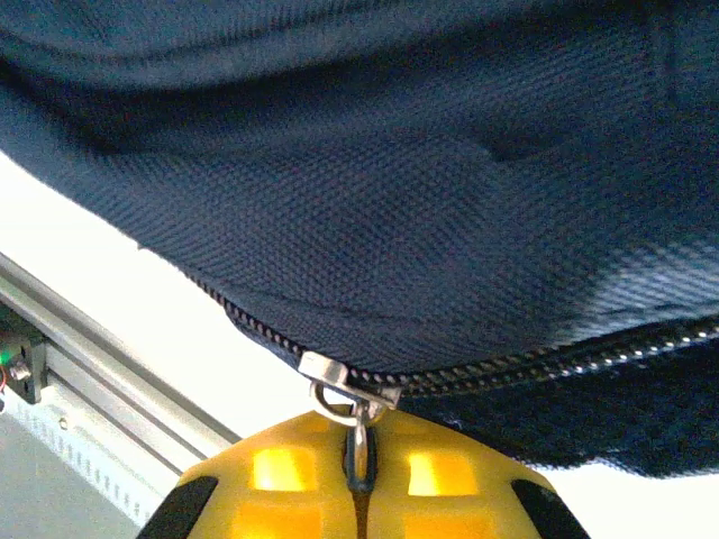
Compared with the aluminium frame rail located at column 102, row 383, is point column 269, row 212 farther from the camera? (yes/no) No.
